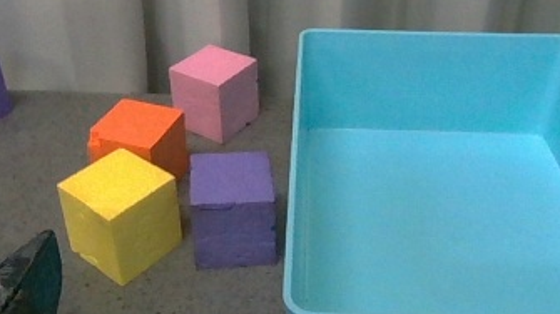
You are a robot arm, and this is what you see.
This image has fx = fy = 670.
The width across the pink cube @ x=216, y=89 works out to 0.083m.
